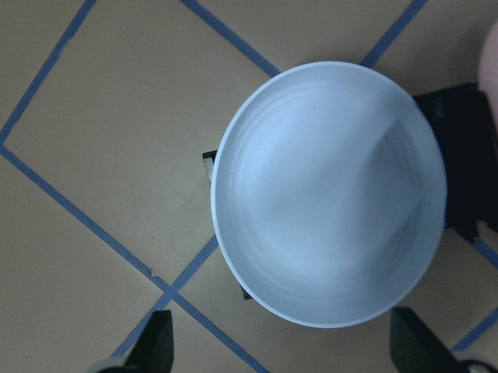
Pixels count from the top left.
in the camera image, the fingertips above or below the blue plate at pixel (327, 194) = below
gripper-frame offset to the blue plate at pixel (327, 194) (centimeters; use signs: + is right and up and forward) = (5.1, 3.5, 15.2)
